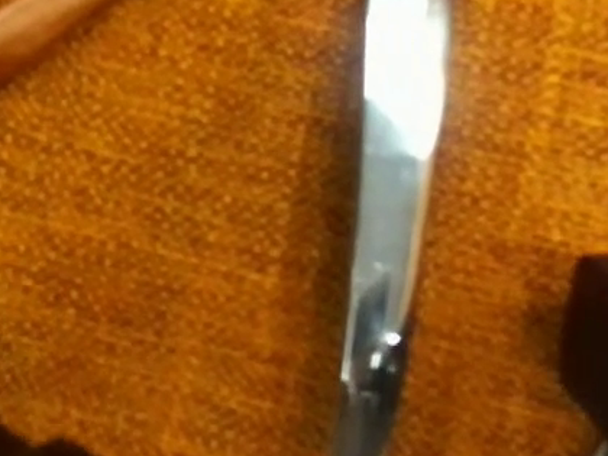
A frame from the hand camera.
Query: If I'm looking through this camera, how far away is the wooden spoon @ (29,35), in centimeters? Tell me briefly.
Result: The distance from the camera to the wooden spoon @ (29,35) is 15.7 centimeters.
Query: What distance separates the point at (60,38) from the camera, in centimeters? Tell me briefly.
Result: Measured from the camera, the point at (60,38) is 16.0 centimeters away.
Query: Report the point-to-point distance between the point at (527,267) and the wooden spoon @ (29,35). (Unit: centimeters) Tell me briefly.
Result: Measured in 3D, the distance from the point at (527,267) to the wooden spoon @ (29,35) is 8.4 centimeters.
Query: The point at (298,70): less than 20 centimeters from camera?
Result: Yes.
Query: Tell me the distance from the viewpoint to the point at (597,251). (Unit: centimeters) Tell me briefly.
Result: In camera coordinates, the point at (597,251) has a depth of 17.5 centimeters.
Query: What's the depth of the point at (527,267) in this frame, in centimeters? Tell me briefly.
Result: The point at (527,267) sits 17.3 centimeters from the camera.
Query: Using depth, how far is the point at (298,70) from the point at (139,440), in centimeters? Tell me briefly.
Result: The estimated distance from the point at (139,440) to the point at (298,70) is 6.3 centimeters.
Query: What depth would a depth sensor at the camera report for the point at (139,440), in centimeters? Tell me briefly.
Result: In this image, the depth of the point at (139,440) is roughly 16.4 centimeters.
